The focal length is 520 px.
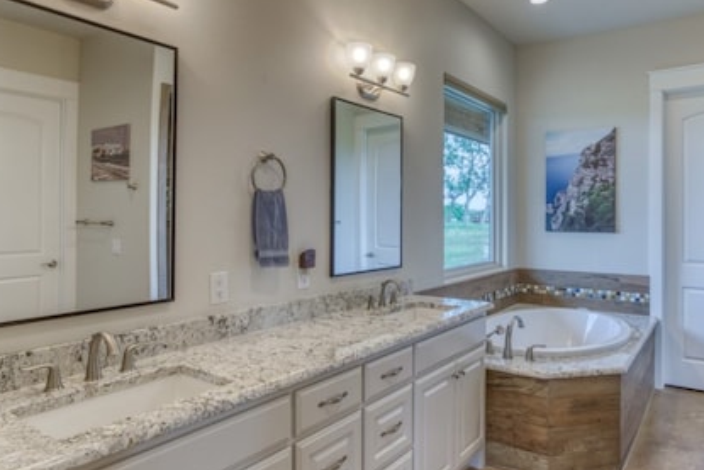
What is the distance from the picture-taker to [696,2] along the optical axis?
3.27 metres

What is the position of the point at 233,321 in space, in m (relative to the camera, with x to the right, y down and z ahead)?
(-0.43, 0.32, 2.00)

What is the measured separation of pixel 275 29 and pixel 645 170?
2.98 meters

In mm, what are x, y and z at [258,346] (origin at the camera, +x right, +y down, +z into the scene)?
(-311, 382, 1860)

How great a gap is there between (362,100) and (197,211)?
3.65 feet

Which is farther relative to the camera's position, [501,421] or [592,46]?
[592,46]

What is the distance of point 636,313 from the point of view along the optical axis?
377 centimetres

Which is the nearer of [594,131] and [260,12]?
[260,12]

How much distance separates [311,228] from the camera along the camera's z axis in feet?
7.71

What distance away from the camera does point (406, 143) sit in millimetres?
2958

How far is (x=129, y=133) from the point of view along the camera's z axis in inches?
67.3

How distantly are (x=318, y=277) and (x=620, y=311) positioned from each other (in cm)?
269

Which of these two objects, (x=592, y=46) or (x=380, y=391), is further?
(x=592, y=46)

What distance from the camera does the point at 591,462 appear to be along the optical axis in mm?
2538

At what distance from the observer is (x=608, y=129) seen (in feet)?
12.7

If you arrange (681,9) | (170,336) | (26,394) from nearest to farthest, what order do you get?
(26,394)
(170,336)
(681,9)

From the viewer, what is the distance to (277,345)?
1885 millimetres

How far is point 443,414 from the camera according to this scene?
90.7 inches

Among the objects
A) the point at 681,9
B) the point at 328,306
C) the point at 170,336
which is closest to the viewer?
the point at 170,336

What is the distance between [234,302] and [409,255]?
4.07ft

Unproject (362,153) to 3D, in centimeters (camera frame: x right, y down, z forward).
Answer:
(6, -41, 262)

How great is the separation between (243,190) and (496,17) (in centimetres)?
263

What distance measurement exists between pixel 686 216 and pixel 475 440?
7.92ft
